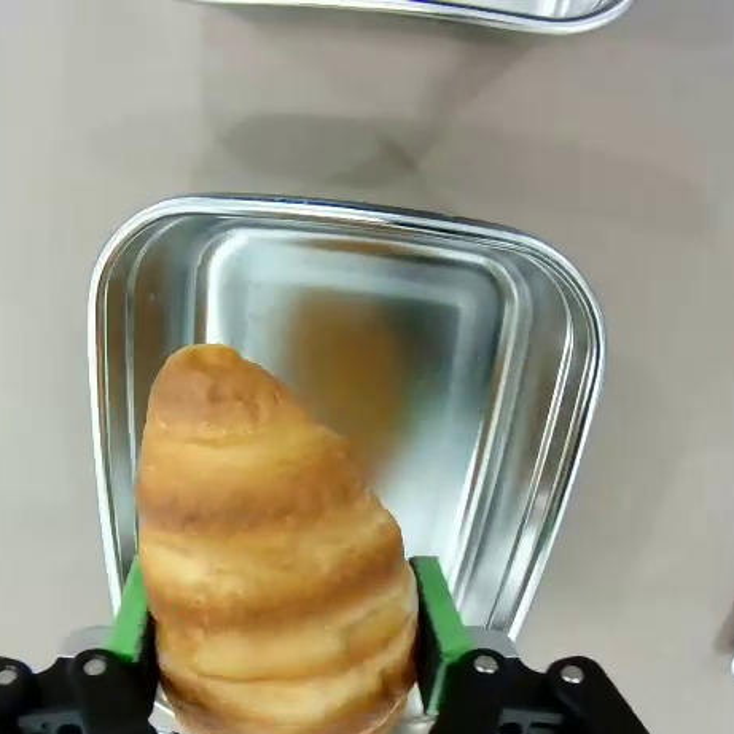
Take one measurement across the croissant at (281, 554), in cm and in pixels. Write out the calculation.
Actual size ≈ 5.1 cm
Opposite edges: (137, 554), (403, 554)
Size in pixels = 403 - 137 = 266 px
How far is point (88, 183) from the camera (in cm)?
18.1
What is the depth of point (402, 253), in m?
0.17
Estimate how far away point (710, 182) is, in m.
0.14
